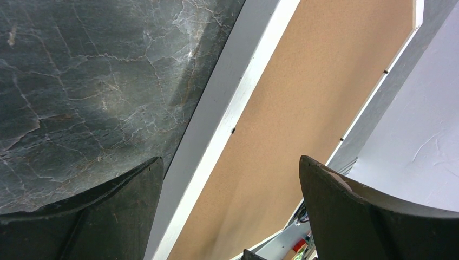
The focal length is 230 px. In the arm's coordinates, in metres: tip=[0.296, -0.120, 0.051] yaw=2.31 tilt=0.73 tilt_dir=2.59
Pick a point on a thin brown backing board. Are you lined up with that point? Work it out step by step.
Thin brown backing board: pixel (345, 36)
Where the gripper would land if it went straight down: (208, 141)
Offset right in the picture ≈ 0.170 m
Offset up in the picture ≈ 0.035 m
Picture right, in the arm's axes = (cos(yaw), sin(yaw)) = (cos(2.31), sin(2.31)) = (-0.674, 0.739)
Picture up, in the arm's axes = (-sin(yaw), cos(yaw)) = (-0.739, -0.674)
Move = offset right · picture right + offset up · picture up = 0.170 · (-0.674, 0.739) + 0.035 · (-0.739, -0.674) = (-0.140, 0.102) m
New position = tip + move = (0.296, -0.120) + (-0.140, 0.102) = (0.156, -0.018) m
Length of the move = √((-0.140)² + 0.102²) = 0.173 m
Lined up (within 0.02 m)? 0.173 ≥ 0.02, so no
